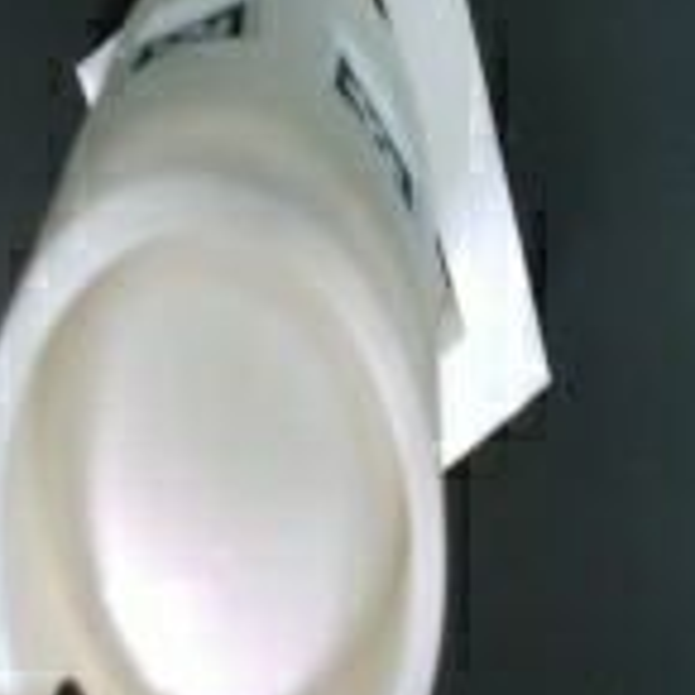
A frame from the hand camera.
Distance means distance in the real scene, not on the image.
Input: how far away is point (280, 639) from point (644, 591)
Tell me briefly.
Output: Just about 20.7 cm.
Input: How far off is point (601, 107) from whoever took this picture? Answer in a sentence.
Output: Point (601, 107) sits about 25.3 cm away.
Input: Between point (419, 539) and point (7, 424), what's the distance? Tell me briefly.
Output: About 5.4 cm, straight-line.
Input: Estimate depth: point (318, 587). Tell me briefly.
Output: 11.7 cm.
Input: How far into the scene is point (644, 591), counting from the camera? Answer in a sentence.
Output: Its depth is about 28.3 cm.
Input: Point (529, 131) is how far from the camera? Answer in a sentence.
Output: That's 25.3 cm.
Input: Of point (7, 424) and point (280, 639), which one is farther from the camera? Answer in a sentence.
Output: I think point (280, 639).
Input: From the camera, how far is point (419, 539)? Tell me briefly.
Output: Somewhere near 10.5 cm.
